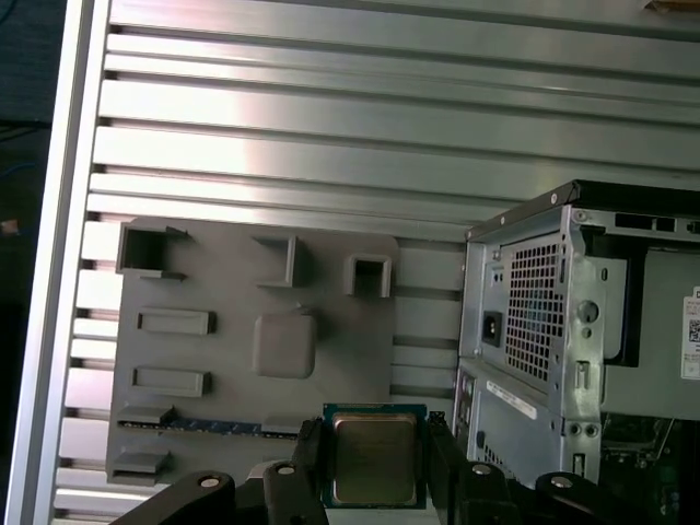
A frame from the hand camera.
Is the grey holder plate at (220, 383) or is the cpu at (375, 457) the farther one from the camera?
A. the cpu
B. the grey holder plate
B.
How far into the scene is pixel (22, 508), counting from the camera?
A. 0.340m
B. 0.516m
A.
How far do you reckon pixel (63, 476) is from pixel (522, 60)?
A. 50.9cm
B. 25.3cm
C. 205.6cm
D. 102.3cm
A.
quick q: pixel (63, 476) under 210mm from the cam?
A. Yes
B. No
B.
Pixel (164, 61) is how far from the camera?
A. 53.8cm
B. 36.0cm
B.
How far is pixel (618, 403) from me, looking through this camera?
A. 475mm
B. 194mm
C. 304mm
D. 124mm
B.
